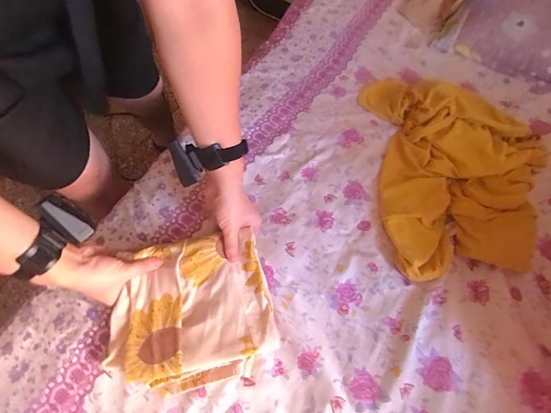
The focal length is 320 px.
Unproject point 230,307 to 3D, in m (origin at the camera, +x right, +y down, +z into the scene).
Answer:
(-0.069, 0.153, 0.487)

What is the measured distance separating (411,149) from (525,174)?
225 millimetres

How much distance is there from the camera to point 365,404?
18.64 inches

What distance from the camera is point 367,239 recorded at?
0.598 metres

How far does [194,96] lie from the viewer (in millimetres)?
401

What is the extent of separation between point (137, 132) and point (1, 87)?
3.171ft

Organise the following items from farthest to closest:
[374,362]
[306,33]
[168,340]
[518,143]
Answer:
[306,33] > [518,143] > [374,362] > [168,340]

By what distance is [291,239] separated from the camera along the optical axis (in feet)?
1.888

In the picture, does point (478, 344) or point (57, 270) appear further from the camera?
point (478, 344)

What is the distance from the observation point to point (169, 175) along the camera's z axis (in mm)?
638

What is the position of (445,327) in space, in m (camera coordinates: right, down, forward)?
(0.278, 0.198, 0.534)

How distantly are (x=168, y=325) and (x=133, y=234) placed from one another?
18.8cm

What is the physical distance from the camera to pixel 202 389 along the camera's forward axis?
46.6cm

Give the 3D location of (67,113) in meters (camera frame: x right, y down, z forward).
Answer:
(-0.378, -0.169, 0.576)

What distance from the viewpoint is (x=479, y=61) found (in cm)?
86.9

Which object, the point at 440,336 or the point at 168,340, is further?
the point at 440,336

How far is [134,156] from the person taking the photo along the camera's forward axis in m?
1.369

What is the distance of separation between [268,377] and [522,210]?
0.569m

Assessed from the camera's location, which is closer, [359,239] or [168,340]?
[168,340]

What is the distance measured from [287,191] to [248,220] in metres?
0.133

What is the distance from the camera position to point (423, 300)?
54.3cm

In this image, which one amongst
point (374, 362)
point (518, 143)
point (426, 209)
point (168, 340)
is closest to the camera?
point (168, 340)

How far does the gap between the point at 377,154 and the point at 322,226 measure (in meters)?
0.219
